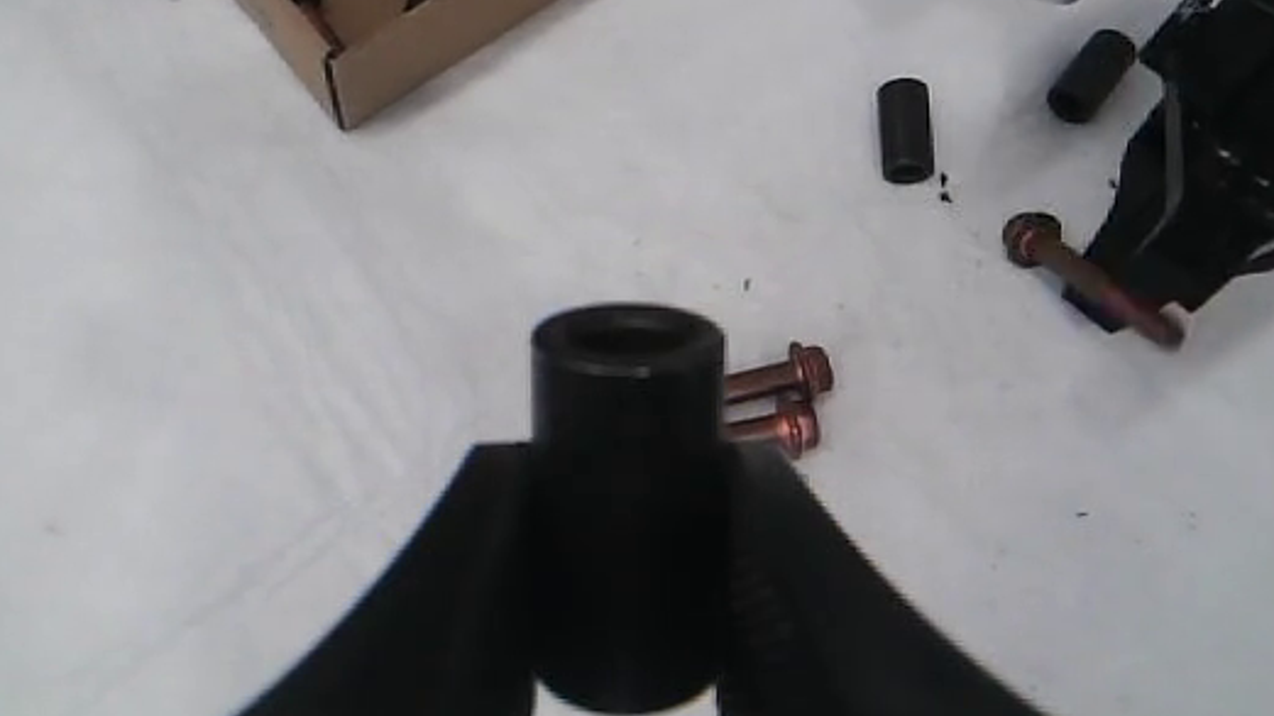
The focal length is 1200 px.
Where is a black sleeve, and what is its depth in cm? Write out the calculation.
Position in the image: (629, 492)
Edges: (627, 304), (627, 714)
Span in the image = 714 - 304 = 410 px
Physical span ≈ 3.7 cm
Depth = focal length * physical span / span in the image = 1200 * 3.7 / 410 = 10.8 cm
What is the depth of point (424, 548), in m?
0.09
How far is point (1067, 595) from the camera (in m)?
0.36
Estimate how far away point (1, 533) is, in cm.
33.7
